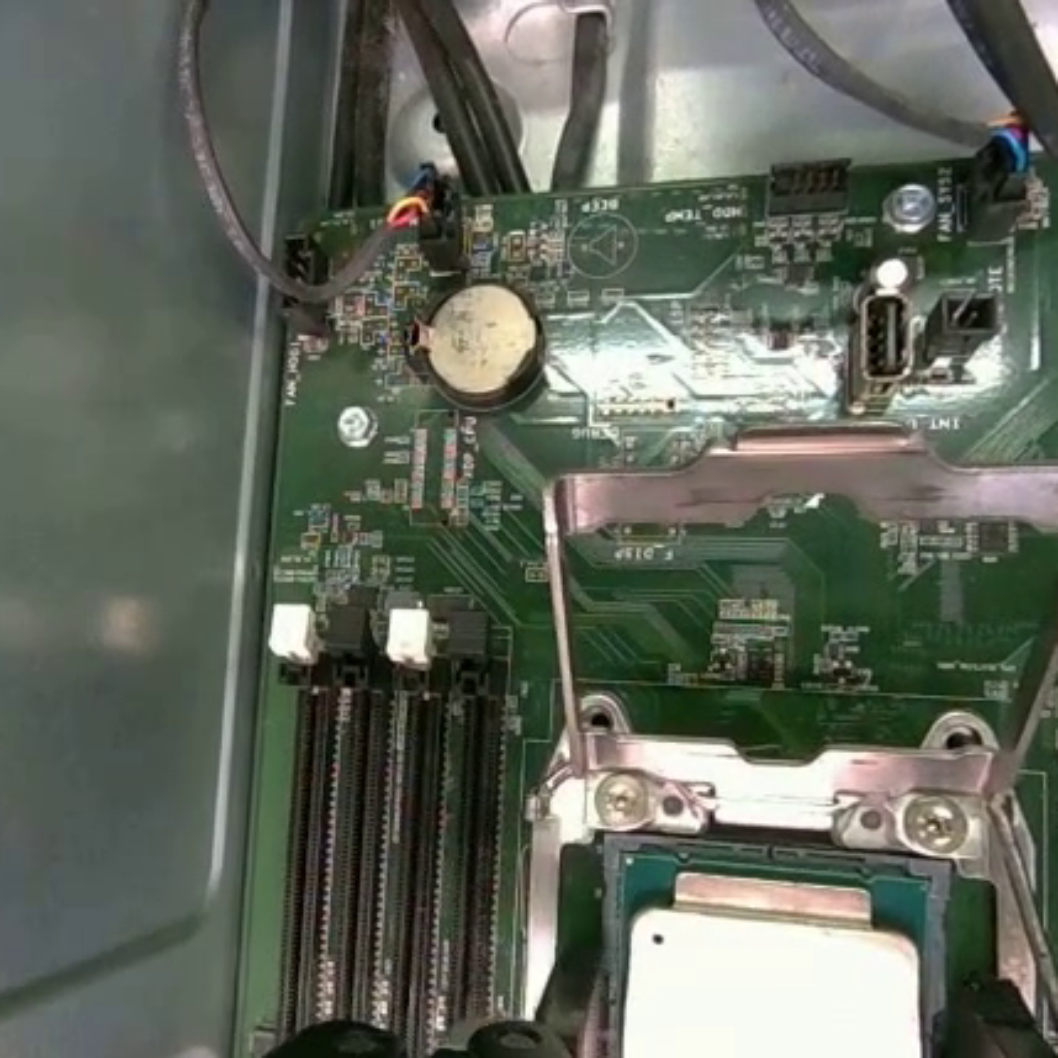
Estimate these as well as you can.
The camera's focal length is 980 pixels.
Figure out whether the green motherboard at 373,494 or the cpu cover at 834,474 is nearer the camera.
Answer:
The cpu cover
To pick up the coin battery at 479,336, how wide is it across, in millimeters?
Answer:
Roughly 23 millimeters
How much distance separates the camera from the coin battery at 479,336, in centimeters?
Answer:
Roughly 16.7 centimeters
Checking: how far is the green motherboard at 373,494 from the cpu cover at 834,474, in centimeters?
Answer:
Roughly 7.6 centimeters
